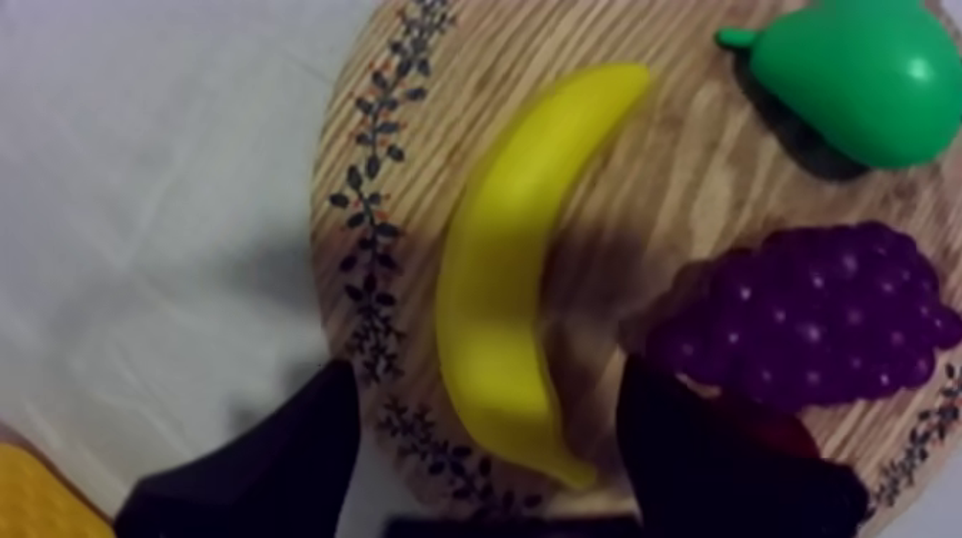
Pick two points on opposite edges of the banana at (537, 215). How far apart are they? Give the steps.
Actual span ≈ 13.3 cm
Edges: (505, 460), (556, 81)
Span in pixels = √((556 - 505)² + (460 - 81)²) = 382 px
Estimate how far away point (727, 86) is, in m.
0.20
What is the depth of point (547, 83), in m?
0.20
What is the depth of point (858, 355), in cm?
15.3
